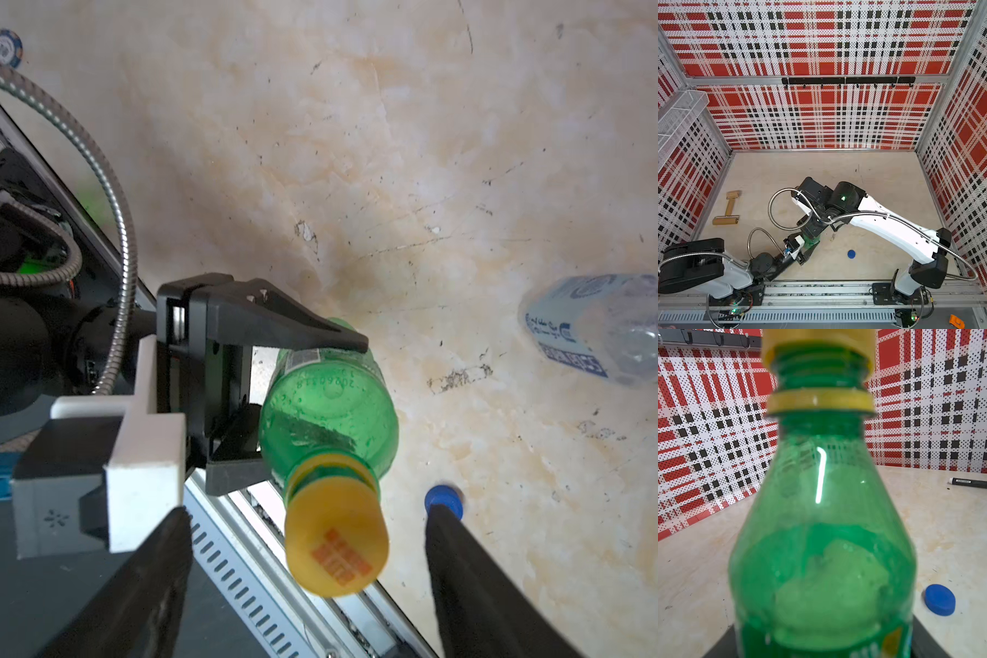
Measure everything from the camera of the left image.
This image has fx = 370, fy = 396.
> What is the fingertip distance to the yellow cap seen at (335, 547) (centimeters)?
0.8 centimetres
